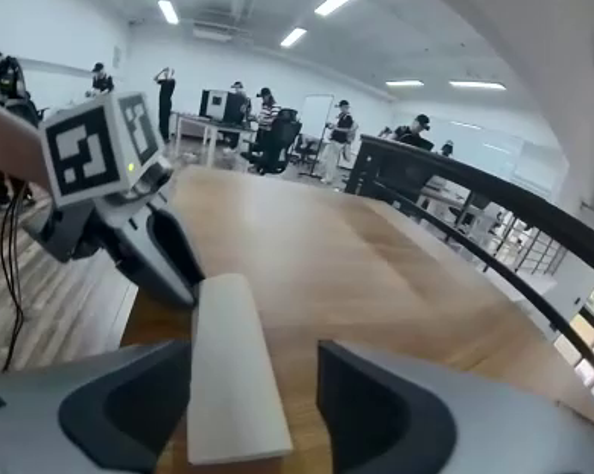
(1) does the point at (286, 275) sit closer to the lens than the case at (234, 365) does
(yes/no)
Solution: no
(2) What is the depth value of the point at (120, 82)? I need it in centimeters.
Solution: 388.7 cm
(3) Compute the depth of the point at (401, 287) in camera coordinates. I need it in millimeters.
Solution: 400 mm
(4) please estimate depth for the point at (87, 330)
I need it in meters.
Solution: 0.761 m
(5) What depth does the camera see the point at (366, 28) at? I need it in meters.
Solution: 3.873 m
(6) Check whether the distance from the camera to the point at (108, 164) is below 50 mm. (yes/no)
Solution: no
